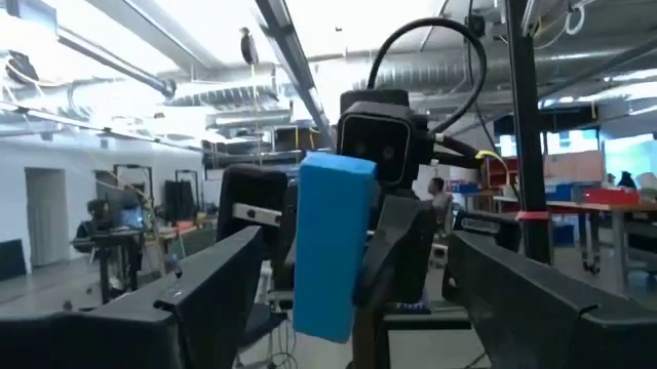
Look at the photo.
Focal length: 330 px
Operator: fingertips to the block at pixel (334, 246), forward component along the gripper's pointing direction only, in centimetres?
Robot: About 0.8 cm
